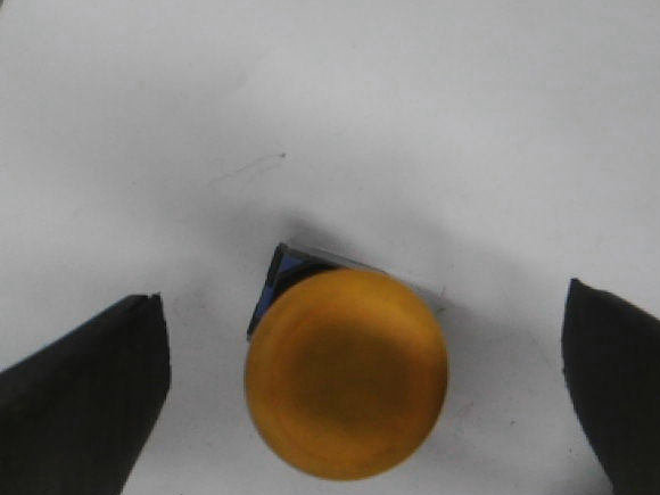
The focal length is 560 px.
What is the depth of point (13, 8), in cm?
16.4
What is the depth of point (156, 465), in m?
0.171
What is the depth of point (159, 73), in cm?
17.0
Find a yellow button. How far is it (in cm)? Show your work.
Position in the image: (347, 365)
Opposite edges: (246, 374), (446, 374)
Apparent size = 446 − 246 = 200 px
Physical size ≈ 3.8 cm
Depth = focal length × physical size / apparent size = 560 × 3.8 / 200 = 10.6 cm
